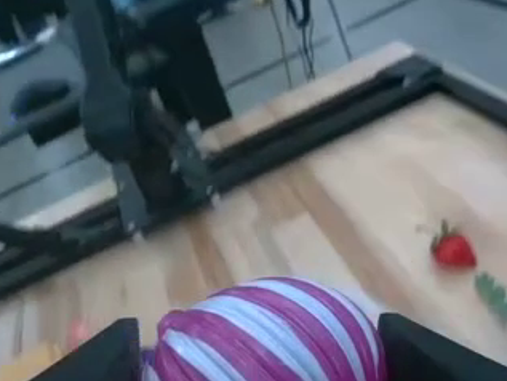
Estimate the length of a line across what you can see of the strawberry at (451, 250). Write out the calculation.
True size ≈ 3.7 cm
Edge pixels: (436, 238), (471, 266)
Size in pixels = √((471 − 436)² + (266 − 238)²) = 45 px
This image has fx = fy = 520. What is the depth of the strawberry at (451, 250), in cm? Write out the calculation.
Depth = focal length × true size / size in pixels = 520 × 3.7 / 45 = 42.8 cm
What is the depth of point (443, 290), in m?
0.434
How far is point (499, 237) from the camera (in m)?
0.452
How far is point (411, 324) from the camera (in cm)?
10.0
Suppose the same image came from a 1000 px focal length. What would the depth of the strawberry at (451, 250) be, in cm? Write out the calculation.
Depth = focal length × true size / size in pixels = 1000 × 3.7 / 45 = 82.2 cm
